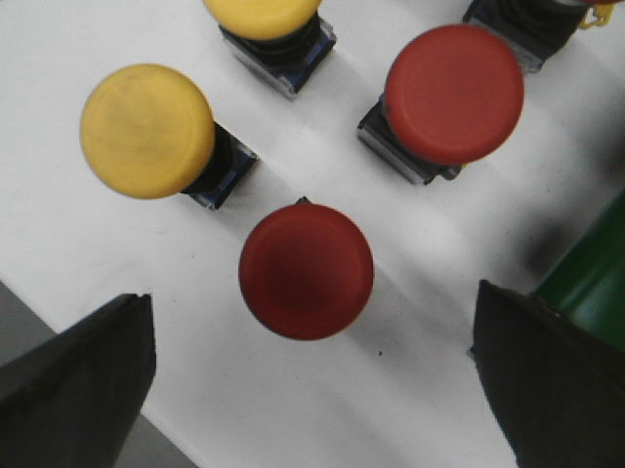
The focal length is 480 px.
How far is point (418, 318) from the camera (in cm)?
20.6
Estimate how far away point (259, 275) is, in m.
0.134
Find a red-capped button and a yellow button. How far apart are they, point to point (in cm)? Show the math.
Red-capped button: pixel (454, 82), depth ~ 13.1 cm
Yellow button: pixel (146, 124), depth ~ 13.4 cm
Offset in the image plane ~ 8.6 cm
Depth offset = 13.4 - 13.1 = 0.3 cm
Total distance = sqrt(offset in the image plane**2 + depth offset**2) = sqrt(8.6**2 + 0.3**2) = 8.6 cm
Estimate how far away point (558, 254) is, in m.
0.203
